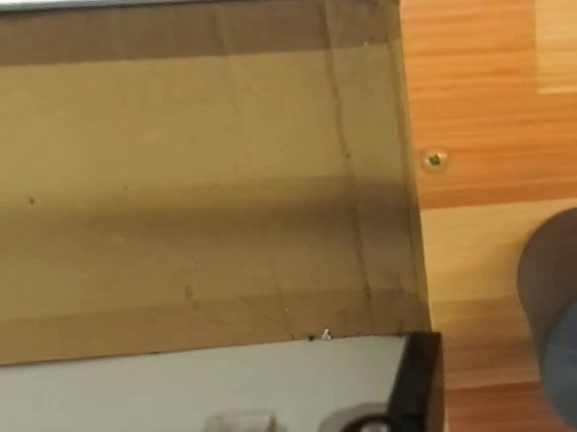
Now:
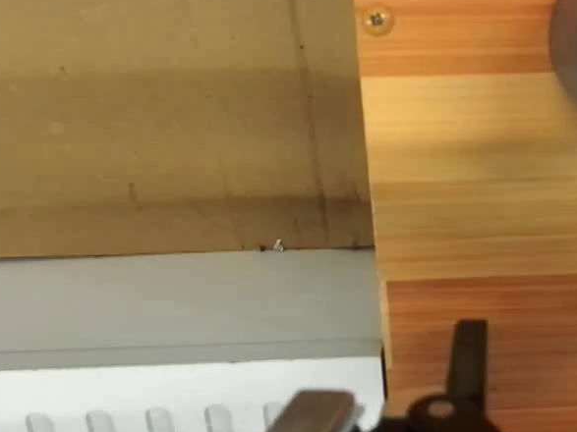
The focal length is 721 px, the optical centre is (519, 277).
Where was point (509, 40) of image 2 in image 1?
[556, 171]
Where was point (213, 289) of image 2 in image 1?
[272, 388]
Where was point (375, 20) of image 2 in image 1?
[433, 160]
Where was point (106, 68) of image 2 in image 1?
[166, 184]
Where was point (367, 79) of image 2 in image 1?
[426, 210]
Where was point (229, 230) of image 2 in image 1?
[280, 324]
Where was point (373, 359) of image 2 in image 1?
out of view
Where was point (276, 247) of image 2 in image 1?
[324, 337]
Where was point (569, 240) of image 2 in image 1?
out of view
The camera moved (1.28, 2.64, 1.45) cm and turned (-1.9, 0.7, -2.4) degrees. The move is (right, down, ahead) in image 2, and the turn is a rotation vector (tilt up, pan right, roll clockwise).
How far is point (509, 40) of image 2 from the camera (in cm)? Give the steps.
Same point in image 1: (556, 171)
Lens distortion: small
With the camera's turn undone = (556, 171) rotated by (1.9, -0.7, 2.4) degrees = (552, 148)
Parallax in y = 148 - 40 = 108 px
Pixels from centre = 148 - 277 = -129 px
Depth = (focal length * move down - pixels from centre * move ahead) / parallax = (721 * 2.64 - (-129) * 1.45) / 108 = (1903.44 - (-187.05)) / 108 = 2090.49 / 108 = 19.4 cm
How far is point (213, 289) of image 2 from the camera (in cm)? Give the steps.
Same point in image 1: (272, 388)
Lens distortion: small
With the camera's turn undone = (272, 388) rotated by (1.9, -0.7, 2.4) degrees = (259, 353)
Parallax in y = 353 - 289 = 64 px
Pixels from centre = 353 - 277 = 76 px
Depth = (focal length * move down - pixels from centre * move ahead) / parallax = (721 * 2.64 - 76 * 1.45) / 64 = (1903.44 - 110.2) / 64 = 1793.24 / 64 = 28.0 cm
